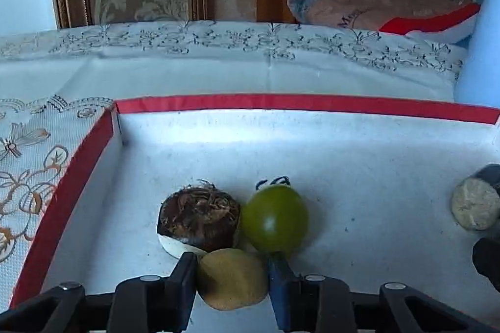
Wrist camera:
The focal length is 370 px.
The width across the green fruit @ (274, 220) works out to 3.2 cm.
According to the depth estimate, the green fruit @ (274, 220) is 16.5 cm from the camera.
